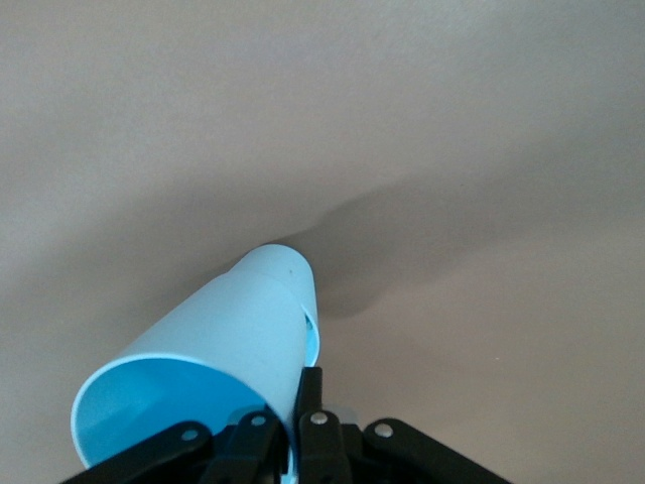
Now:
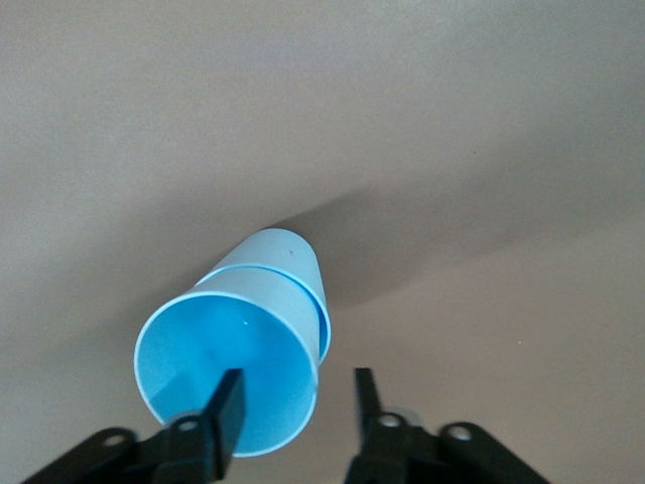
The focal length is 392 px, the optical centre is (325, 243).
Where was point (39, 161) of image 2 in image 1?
[66, 173]
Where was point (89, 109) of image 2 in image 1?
[113, 129]
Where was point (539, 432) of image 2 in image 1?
[511, 441]
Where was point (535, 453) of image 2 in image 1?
[507, 460]
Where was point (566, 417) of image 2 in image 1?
[537, 429]
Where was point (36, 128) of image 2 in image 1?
[65, 144]
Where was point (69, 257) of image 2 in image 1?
[87, 259]
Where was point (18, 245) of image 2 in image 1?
[42, 246]
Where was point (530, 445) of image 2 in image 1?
[502, 452]
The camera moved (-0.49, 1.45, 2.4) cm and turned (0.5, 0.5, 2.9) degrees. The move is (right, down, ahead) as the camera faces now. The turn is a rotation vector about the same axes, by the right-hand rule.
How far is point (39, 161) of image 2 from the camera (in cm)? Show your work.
Same point in image 1: (66, 173)
Lens distortion: small
Corrected for the turn = (66, 173) rotated by (-0.5, -0.5, -2.9) degrees = (58, 189)
Parallax in y = 189 − 161 = 28 px
Pixels from centre = 189 − 243 = -54 px
Depth = (focal length × move down − pixels from centre × move ahead) ÷ parallax = (392 × 1.45 − (-54) × 2.4) ÷ 28 = (568.4 − (-129.6)) ÷ 28 = 698 ÷ 28 = 24.9 cm
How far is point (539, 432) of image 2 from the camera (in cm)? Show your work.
Same point in image 1: (511, 441)
Lens distortion: small
Corrected for the turn = (511, 441) rotated by (-0.5, -0.5, -2.9) degrees = (517, 435)
Parallax in x = 517 − 539 = -22 px
Pixels from centre = 517 − 325 = 192 px
Depth = (focal length × move right − pixels from centre × move ahead) ÷ parallax = (392 × (-0.49) − 192 × 2.4) ÷ (-22) = (-192.08 − 460.8) ÷ (-22) = -652.88 ÷ (-22) = 29.7 cm
